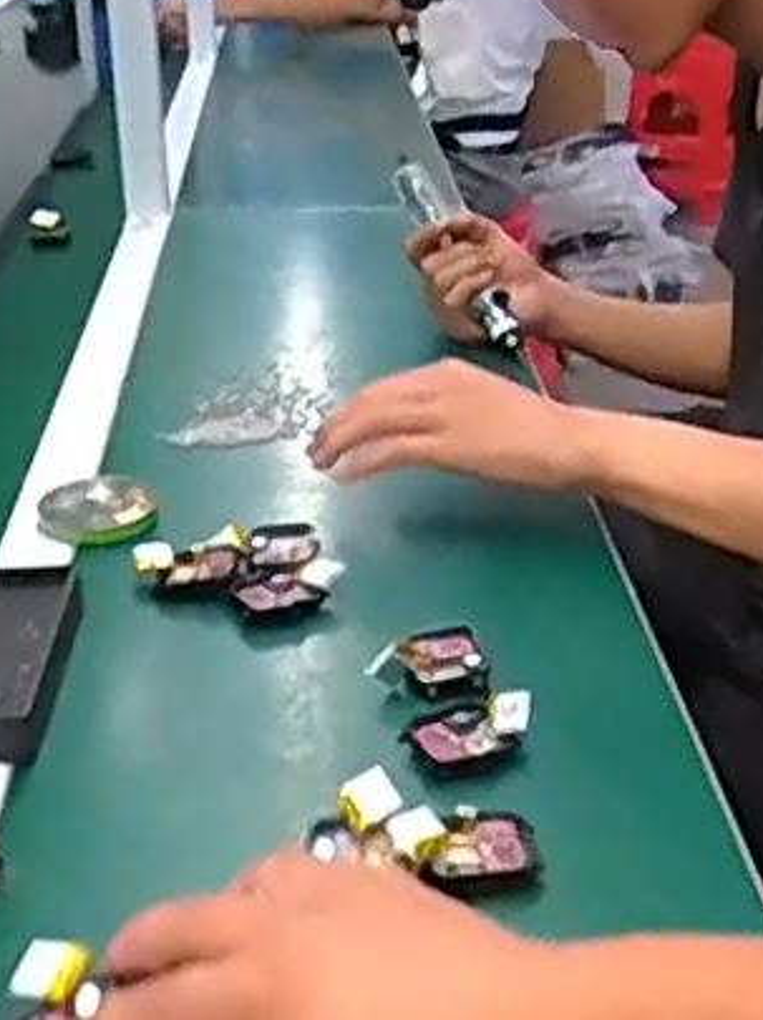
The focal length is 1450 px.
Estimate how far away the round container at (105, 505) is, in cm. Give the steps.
Edges: (39, 525), (155, 495)
True size: about 6.9 cm
Size in the image = sqrt((155 - 39)^2 + (525 - 495)^2) = 120 px
Depth = focal length * true size / size in the image = 1450 * 6.9 / 120 = 83.4 cm
